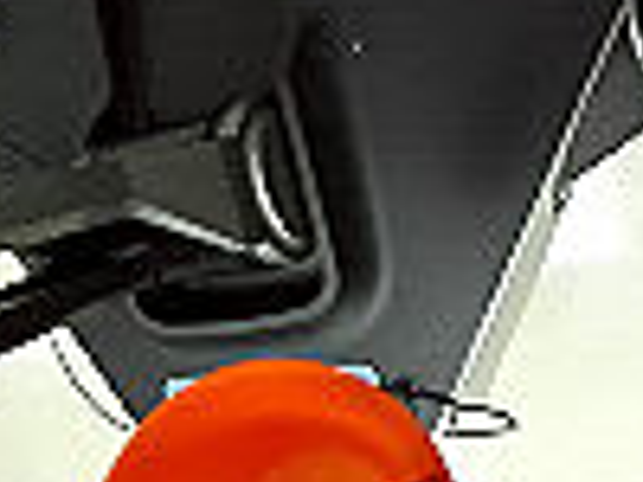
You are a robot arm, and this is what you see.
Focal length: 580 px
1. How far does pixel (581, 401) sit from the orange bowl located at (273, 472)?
62.9 centimetres
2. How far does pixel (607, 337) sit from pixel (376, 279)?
39.0 centimetres
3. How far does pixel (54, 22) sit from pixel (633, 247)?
64.7 centimetres
